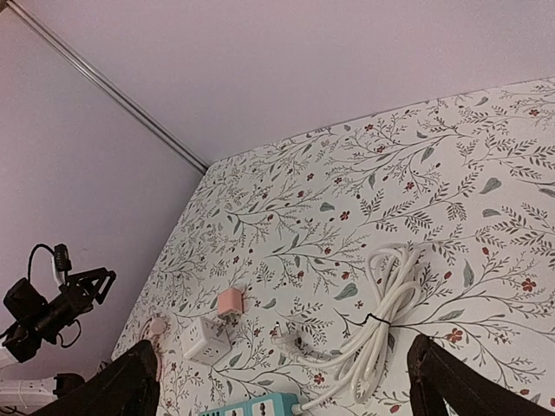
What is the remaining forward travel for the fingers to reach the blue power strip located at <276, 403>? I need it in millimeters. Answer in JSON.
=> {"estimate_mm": 105}
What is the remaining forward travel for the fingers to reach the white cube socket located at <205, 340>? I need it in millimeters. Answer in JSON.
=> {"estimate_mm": 216}
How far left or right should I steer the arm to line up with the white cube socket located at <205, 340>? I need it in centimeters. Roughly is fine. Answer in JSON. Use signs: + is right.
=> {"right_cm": -11}
